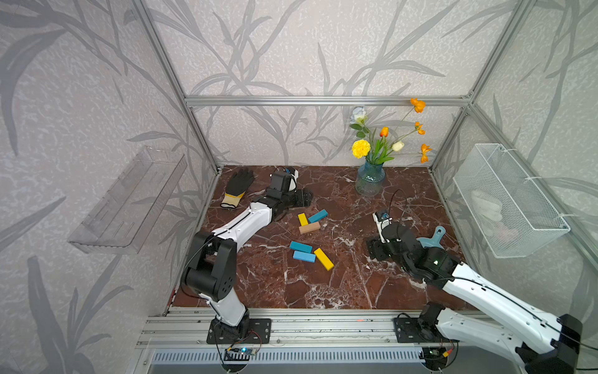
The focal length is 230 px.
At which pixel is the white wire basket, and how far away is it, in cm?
(502, 203), 78.2 cm
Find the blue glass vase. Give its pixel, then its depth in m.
(369, 180), 1.027 m
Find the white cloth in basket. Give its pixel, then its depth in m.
(487, 207), 0.772 m
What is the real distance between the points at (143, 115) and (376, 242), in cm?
85.8
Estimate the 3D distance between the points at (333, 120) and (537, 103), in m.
0.699
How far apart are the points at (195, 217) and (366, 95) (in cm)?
95.7
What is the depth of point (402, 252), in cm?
56.4
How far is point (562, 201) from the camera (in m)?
0.630
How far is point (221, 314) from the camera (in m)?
0.583
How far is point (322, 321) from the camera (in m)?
0.782
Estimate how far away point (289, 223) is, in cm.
102.3
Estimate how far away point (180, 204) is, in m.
0.974
